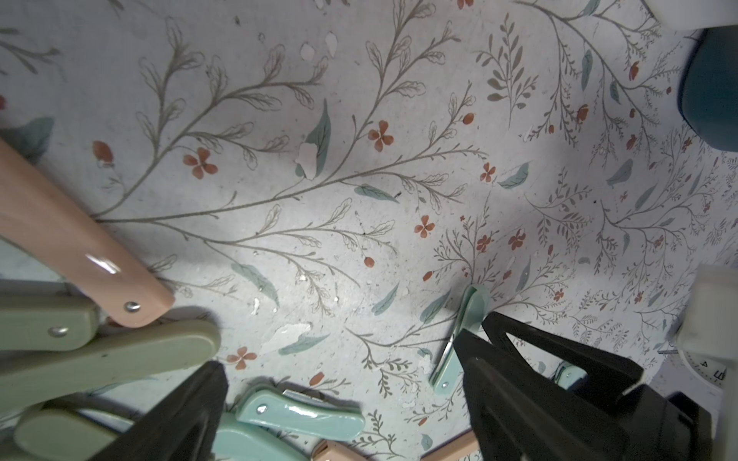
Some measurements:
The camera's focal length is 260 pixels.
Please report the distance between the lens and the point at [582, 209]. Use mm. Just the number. 212
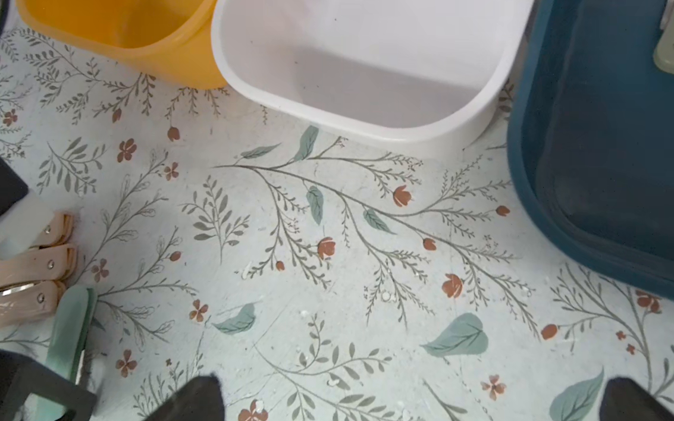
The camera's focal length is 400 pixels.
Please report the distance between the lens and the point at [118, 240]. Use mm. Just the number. 310
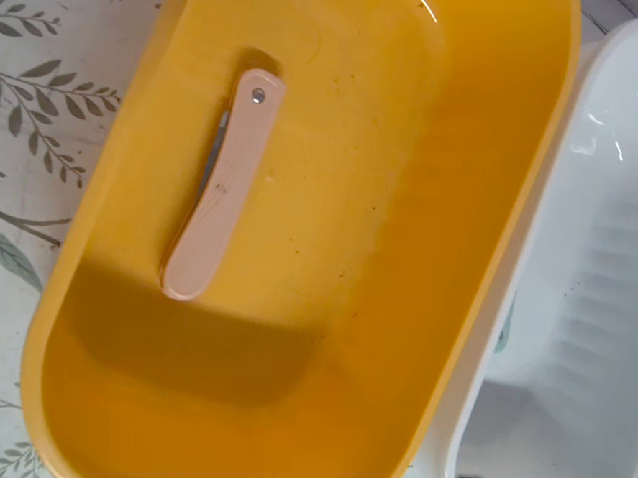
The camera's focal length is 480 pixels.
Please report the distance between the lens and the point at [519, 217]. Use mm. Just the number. 218
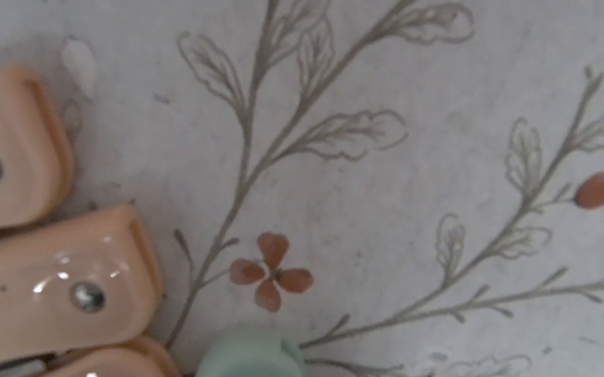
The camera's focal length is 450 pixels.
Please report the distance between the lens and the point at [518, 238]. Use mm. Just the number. 80
